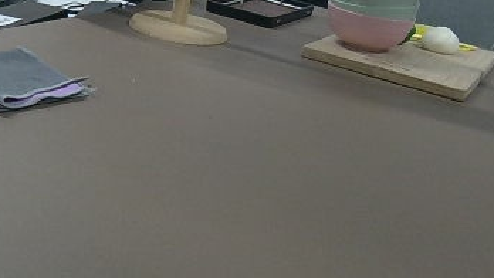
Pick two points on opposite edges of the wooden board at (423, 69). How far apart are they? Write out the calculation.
Actual span ≈ 24.2 cm
Endpoints: (321, 61), (484, 75)
Span in the image = √((484 - 321)² + (75 - 61)²) = 164 px
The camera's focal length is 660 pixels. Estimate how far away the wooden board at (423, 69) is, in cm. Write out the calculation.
Distance from the camera = focal length × actual span / span in the image = 660 × 24.2 / 164 = 97.4 cm
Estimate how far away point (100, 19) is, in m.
0.990
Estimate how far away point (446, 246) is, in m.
0.500
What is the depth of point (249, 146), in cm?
62.3
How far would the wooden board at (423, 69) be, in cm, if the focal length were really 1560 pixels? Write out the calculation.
Distance from the camera = focal length × actual span / span in the image = 1560 × 24.2 / 164 = 230.2 cm
